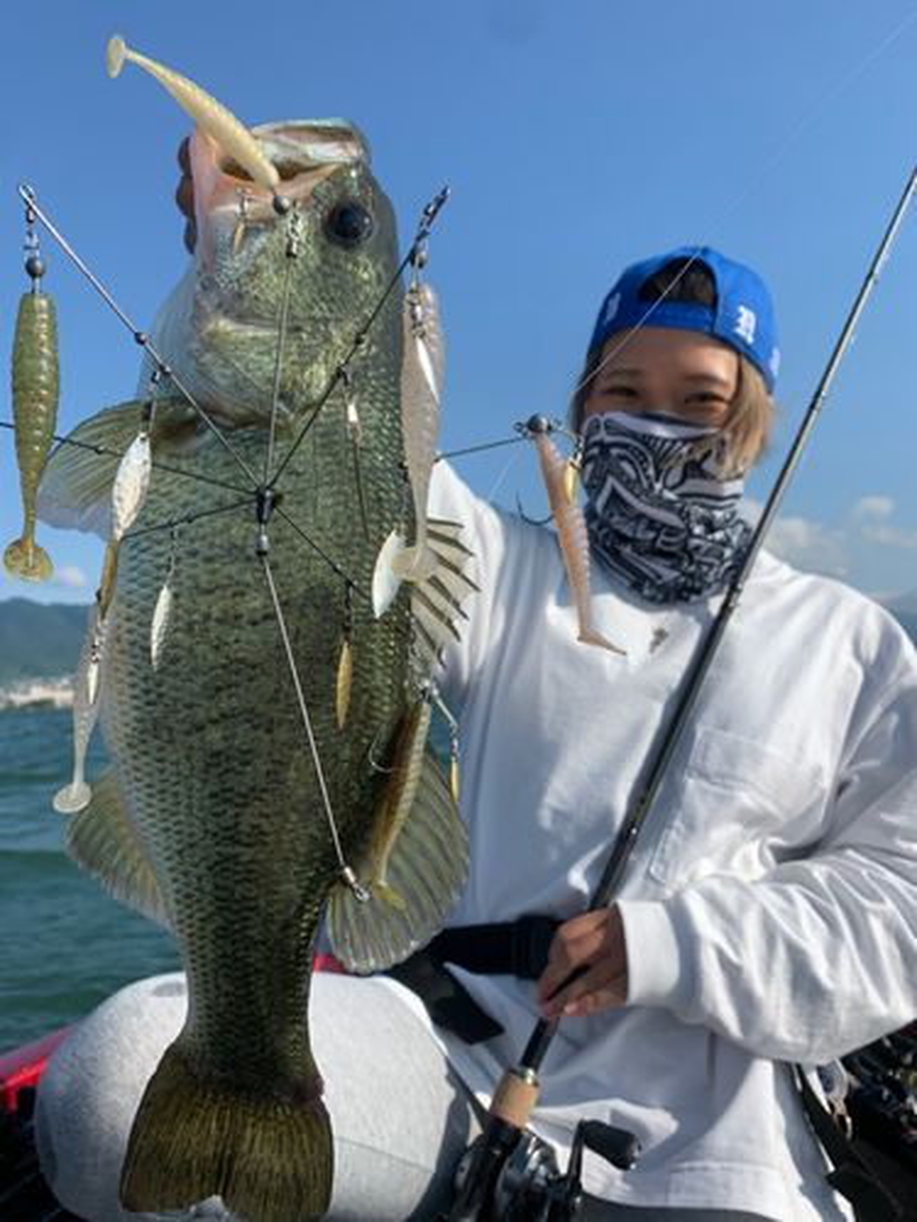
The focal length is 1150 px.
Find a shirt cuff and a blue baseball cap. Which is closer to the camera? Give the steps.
Shirt cuff: pixel (656, 954), depth ≈ 99.1 cm
Blue baseball cap: pixel (722, 321), depth ≈ 116.2 cm
Comparison: 99.1 < 116.2
Answer: shirt cuff
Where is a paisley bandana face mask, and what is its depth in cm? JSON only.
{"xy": [661, 507], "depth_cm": 119.2}
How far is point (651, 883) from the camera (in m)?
1.075
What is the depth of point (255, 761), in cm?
72.9
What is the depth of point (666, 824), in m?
1.096
